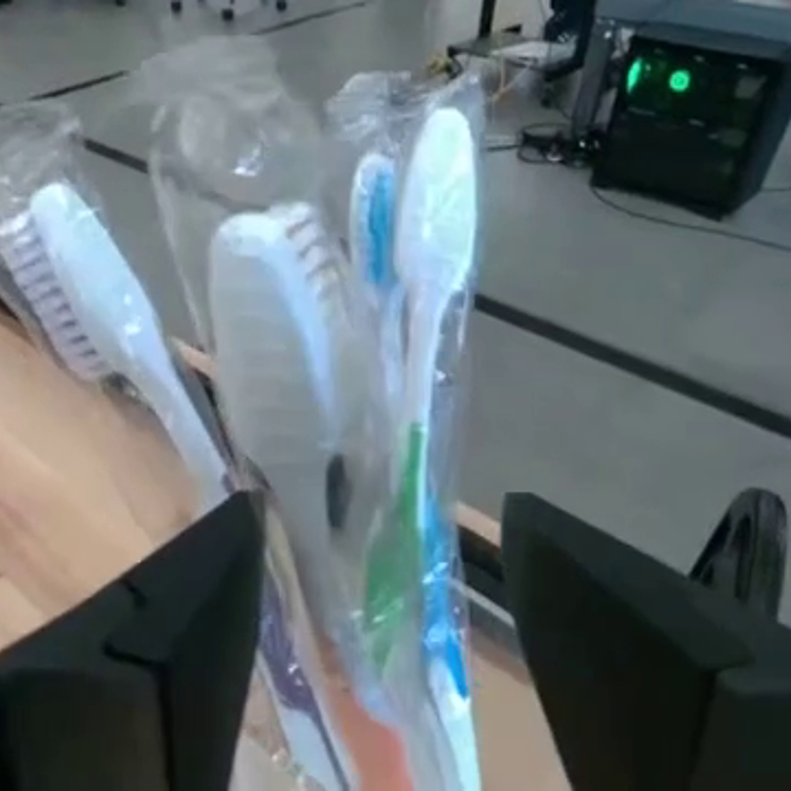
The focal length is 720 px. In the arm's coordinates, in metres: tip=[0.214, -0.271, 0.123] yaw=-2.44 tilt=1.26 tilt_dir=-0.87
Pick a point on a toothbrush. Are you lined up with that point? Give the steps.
Toothbrush: pixel (436, 223)
Where the gripper would land if it went straight down: (380, 572)
Offset right in the image ≈ 0.009 m
Offset up in the image ≈ 0.039 m
Image right, in the arm's axes = (cos(yaw), sin(yaw)) = (cos(-2.44), sin(-2.44)) = (-0.764, -0.645)
Image up, in the arm's axes = (-sin(yaw), cos(yaw)) = (0.645, -0.764)
Move = offset right · image right + offset up · image up = 0.009 · (-0.764, -0.645) + 0.039 · (0.645, -0.764) = (0.018, -0.036) m
Goal = tip + move = (0.214, -0.271) + (0.018, -0.036) = (0.232, -0.307) m
Distance to move = √(0.018² + (-0.036)²) = 0.040 m
Lined up (within 0.02 m)? 0.040 ≥ 0.02, so no
